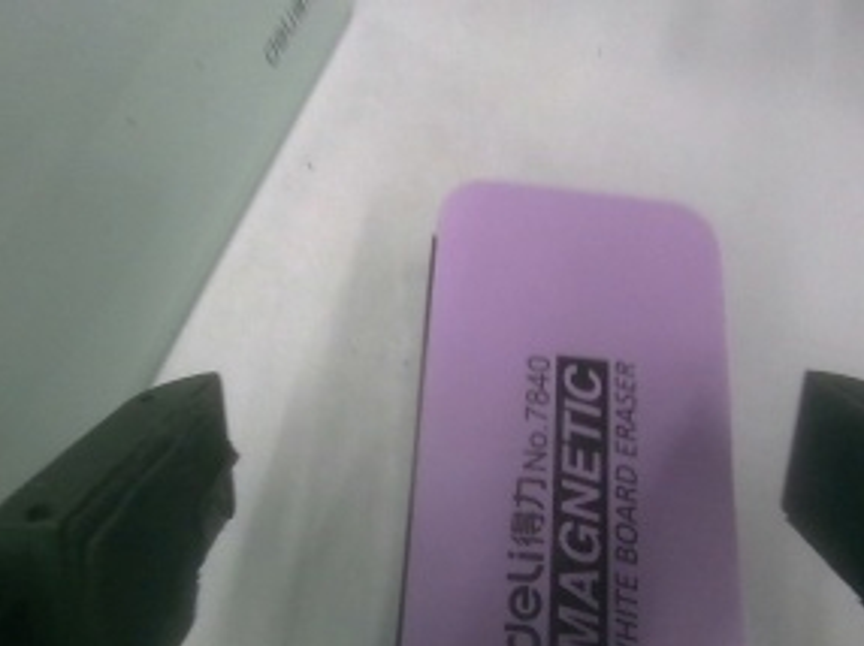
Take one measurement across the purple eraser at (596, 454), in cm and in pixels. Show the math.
True size ≈ 5.0 cm
Edges: (418, 454), (729, 454)
Size in the image = 729 - 418 = 311 px
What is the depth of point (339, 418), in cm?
12.9
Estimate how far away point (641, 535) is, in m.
0.099
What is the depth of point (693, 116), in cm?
15.9
